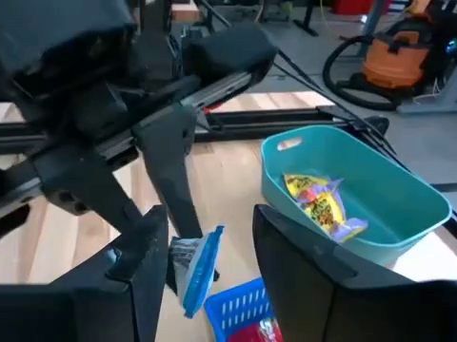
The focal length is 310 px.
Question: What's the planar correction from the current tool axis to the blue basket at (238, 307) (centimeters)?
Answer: Move the gripper 3.6 centimeters to the right and 16.7 centimeters down.

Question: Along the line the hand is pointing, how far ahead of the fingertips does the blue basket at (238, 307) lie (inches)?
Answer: 5.1 inches along the approach axis.

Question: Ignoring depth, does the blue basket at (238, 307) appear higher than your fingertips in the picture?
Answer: No.

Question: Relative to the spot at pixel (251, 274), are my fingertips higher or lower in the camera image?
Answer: The fingertips are higher in the camera image.

